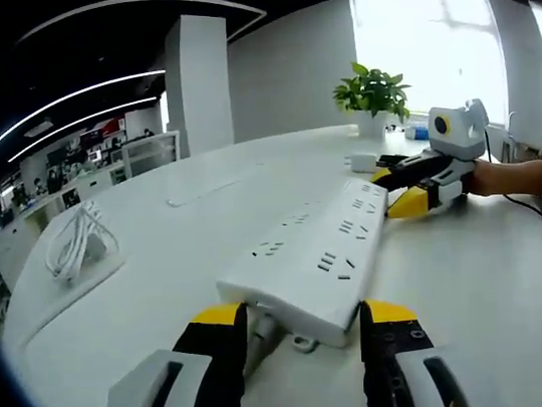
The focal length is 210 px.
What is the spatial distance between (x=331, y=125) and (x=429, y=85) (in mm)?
1283

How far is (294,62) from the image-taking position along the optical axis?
2.393m

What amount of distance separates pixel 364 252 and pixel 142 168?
1.519 meters

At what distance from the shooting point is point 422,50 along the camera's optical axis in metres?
1.366

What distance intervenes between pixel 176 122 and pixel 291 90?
5.287 feet

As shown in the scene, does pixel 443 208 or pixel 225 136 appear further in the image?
pixel 225 136

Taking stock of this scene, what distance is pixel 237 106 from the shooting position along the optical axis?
3.360 metres

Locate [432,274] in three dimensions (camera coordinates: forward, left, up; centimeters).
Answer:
(12.7, -12.7, -5.8)

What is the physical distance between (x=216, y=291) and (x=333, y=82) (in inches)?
103.75

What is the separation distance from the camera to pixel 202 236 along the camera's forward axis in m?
0.237

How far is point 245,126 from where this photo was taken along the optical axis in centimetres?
338.6

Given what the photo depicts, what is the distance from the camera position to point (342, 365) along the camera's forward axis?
86 millimetres

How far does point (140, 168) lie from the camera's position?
4.119 ft

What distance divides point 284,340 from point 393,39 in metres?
2.692

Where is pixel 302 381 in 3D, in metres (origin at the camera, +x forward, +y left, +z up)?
(0.081, -0.013, -0.092)

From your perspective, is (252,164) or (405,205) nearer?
(405,205)

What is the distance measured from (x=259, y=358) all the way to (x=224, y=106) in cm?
306.4

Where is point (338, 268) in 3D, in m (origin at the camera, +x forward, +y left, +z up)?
(0.114, -0.038, -0.038)

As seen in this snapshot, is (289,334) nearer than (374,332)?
No

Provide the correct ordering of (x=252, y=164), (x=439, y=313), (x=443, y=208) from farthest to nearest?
(x=252, y=164) → (x=443, y=208) → (x=439, y=313)

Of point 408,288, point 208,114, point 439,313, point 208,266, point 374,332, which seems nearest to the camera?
point 374,332

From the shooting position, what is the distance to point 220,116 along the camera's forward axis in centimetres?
270.9

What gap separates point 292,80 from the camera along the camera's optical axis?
2.519 m
